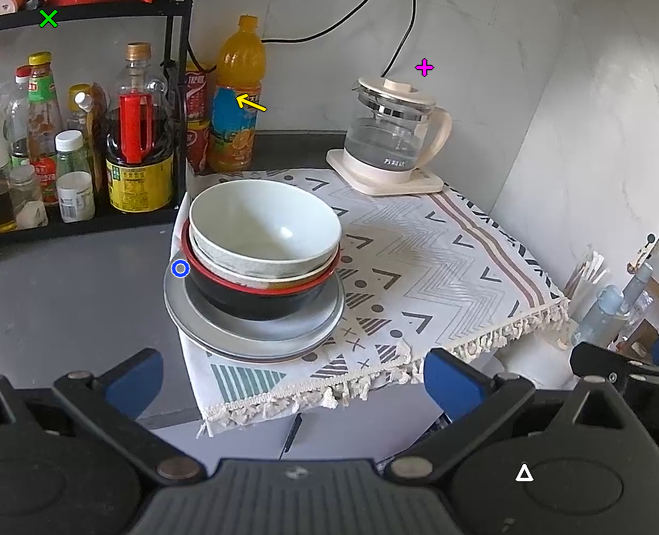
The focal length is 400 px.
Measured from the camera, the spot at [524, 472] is 2.3 in away.
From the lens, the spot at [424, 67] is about 32.6 in away.
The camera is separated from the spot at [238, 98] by 23.4 in.
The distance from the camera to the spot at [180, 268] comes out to 16.6 in.
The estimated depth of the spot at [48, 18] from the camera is 11.9 in.
